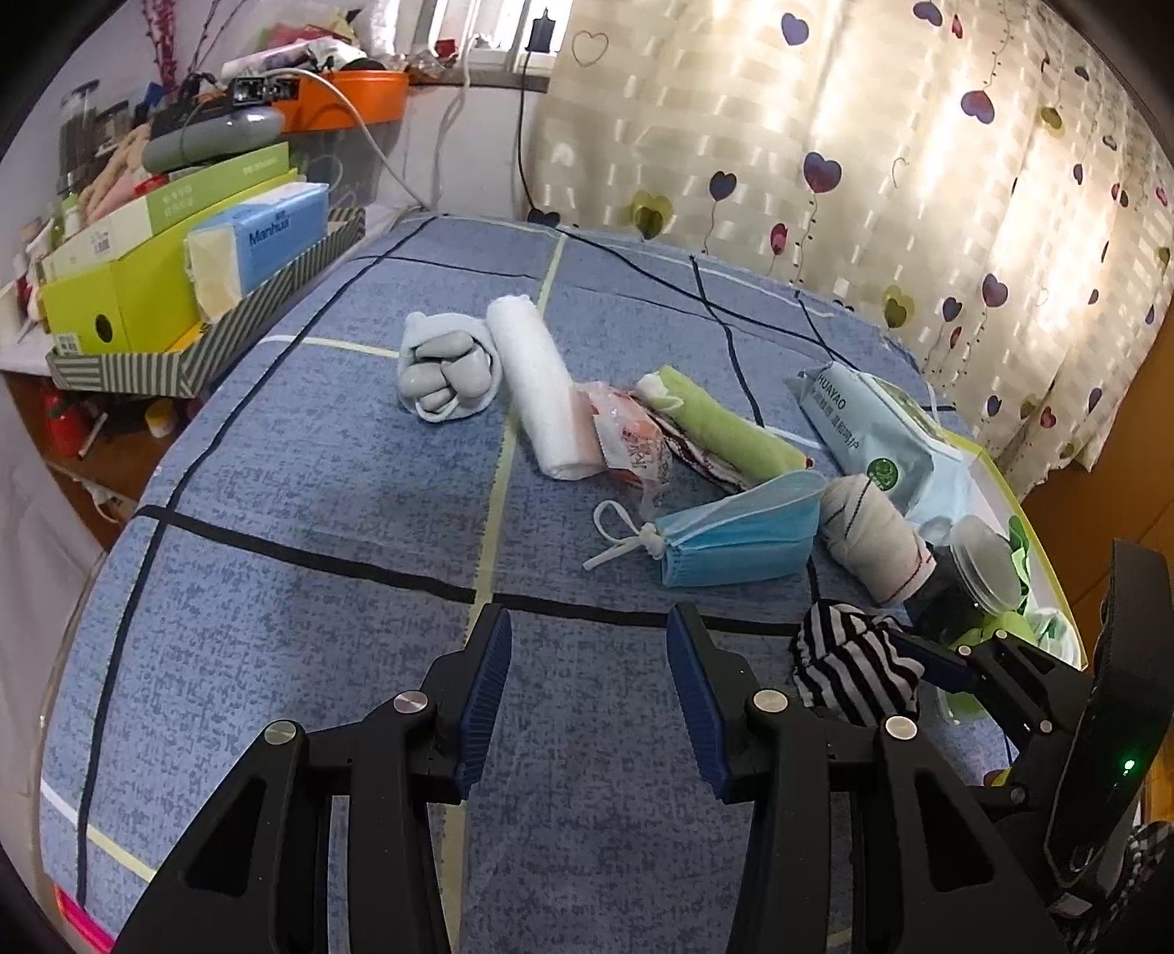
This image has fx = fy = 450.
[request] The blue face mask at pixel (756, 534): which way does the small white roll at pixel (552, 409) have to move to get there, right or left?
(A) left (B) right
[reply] B
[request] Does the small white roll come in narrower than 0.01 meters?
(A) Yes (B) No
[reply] B
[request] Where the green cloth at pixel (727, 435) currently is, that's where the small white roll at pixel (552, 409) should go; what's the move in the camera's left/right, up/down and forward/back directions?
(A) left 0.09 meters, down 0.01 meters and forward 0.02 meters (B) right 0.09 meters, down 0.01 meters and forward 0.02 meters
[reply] B
